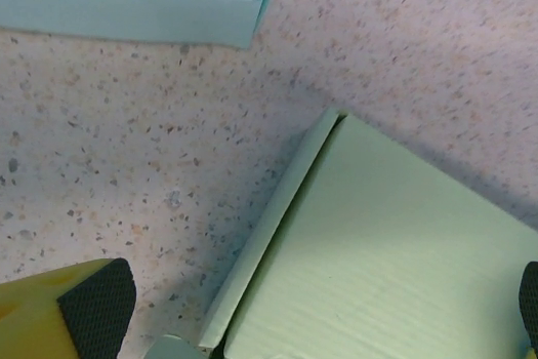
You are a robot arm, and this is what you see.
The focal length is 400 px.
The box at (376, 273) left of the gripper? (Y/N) N
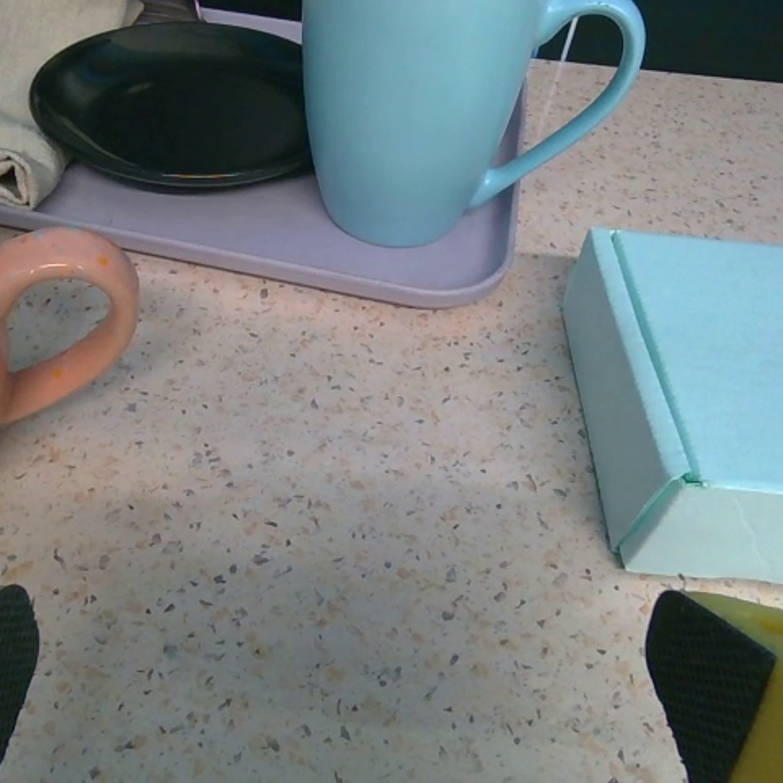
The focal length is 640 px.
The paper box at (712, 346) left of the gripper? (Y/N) N
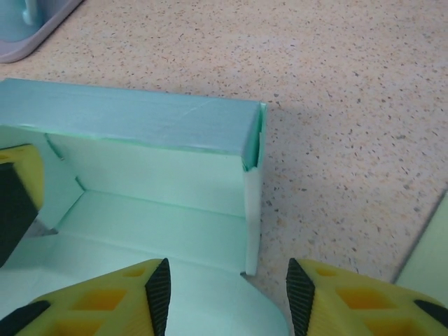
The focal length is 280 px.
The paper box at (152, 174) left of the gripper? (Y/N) Y
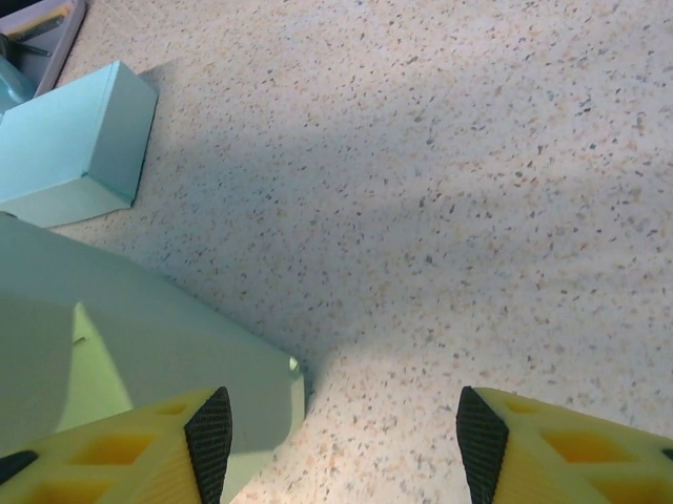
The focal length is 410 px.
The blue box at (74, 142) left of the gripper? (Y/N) Y
